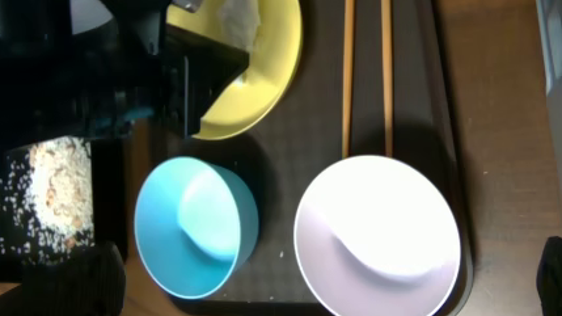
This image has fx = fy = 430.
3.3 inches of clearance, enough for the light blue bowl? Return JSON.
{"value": false}

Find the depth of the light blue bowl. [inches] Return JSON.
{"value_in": 16.3}

